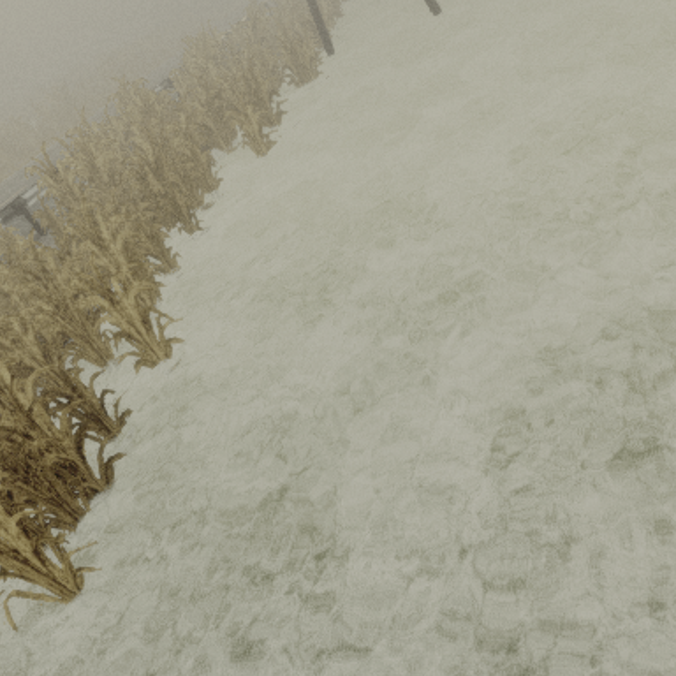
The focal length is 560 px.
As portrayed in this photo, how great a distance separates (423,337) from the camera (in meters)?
6.22

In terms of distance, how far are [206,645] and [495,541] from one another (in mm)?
2346

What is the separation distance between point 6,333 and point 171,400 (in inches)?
85.3

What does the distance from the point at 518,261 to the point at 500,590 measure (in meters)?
4.00

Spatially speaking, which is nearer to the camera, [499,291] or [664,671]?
[664,671]

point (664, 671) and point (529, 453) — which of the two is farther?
point (529, 453)

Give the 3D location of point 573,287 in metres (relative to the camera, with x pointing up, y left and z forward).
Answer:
(0.54, -2.54, 5.84)

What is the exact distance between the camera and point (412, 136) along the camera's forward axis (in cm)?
1119

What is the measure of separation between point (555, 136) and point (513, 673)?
7902mm

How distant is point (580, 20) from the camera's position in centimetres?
1273

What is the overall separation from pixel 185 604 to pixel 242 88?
12.7 m

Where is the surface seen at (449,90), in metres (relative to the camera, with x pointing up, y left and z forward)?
(5.59, -2.58, 12.50)

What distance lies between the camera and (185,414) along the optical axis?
6.90 meters

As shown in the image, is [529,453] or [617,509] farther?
[529,453]

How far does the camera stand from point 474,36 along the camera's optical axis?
15.3 m

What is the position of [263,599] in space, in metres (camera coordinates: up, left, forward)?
(-2.06, 0.56, 4.53)

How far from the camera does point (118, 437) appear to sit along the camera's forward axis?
661 cm

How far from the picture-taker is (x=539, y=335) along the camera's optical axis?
217 inches

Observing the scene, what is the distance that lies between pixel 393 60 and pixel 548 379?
574 inches

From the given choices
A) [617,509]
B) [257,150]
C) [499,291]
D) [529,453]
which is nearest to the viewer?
[617,509]

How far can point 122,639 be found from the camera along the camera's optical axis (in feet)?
15.8

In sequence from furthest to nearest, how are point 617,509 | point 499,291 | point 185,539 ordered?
point 499,291, point 185,539, point 617,509
